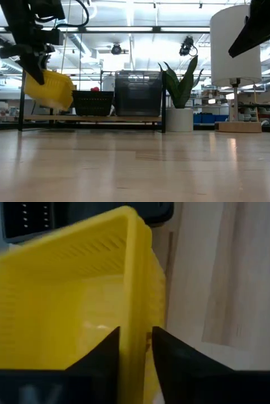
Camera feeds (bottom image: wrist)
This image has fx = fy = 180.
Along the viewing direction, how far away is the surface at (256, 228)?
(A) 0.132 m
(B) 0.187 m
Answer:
B
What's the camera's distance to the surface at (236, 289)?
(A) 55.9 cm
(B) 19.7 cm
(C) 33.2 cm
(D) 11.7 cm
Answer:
B
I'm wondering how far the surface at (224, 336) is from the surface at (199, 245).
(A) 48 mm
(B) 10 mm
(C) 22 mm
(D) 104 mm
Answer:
D
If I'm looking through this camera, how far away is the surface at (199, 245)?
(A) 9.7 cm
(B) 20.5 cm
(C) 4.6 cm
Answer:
B
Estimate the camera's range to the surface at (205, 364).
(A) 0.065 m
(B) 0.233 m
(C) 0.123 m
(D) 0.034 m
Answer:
A
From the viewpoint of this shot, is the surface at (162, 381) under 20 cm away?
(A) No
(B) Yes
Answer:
B
